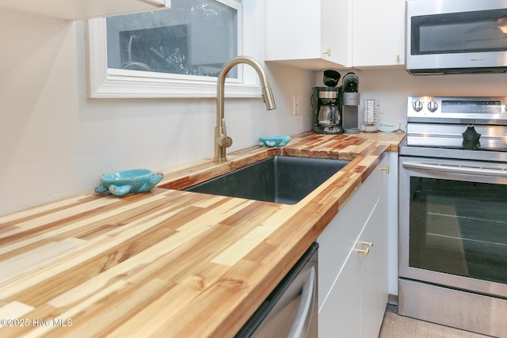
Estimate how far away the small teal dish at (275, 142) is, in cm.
182.3
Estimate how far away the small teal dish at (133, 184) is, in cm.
98.9
